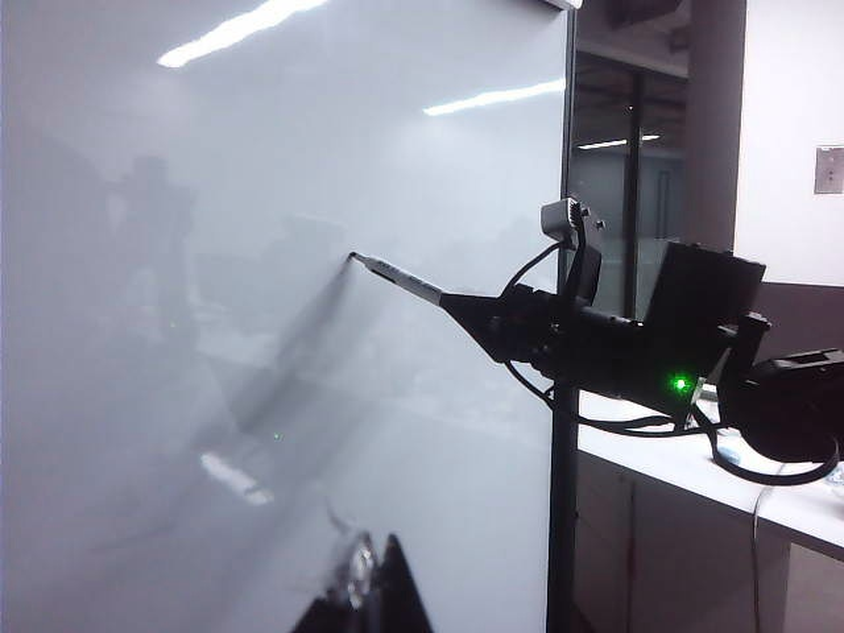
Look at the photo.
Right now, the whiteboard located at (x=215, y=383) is 0.42 meters from the gripper tips.
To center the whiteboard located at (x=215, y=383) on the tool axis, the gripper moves 0.17 meters left and 0.20 meters down.
